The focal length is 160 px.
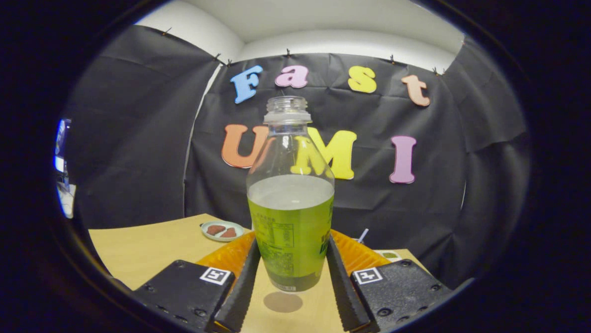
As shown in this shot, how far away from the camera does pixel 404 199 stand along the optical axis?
67.7 cm

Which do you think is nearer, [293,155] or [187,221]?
[293,155]

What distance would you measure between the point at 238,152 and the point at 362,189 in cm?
73.3

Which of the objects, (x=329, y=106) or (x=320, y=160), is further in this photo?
(x=329, y=106)

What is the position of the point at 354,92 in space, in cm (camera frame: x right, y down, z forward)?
(35.4, -50.4, 81.0)

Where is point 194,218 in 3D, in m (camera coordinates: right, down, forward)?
(-0.554, 0.325, 0.711)

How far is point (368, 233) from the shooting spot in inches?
27.98

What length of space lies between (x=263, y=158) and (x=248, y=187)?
0.025 m

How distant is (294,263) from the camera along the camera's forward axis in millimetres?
102

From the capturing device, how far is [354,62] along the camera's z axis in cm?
83.0

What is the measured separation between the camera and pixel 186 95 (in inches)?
35.23

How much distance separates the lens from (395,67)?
2.477 feet

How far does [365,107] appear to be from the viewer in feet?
2.605

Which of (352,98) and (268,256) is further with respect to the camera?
(352,98)

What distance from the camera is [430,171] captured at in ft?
2.075

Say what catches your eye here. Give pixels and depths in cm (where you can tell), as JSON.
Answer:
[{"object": "thin pale stick", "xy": [363, 234], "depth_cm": 54.1}, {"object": "bottle", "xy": [290, 198], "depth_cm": 9.1}, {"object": "wooden table", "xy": [141, 248]}, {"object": "small pale dish", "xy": [222, 230], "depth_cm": 63.3}]

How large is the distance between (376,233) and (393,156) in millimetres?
476

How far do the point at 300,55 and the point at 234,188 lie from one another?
46.52 inches
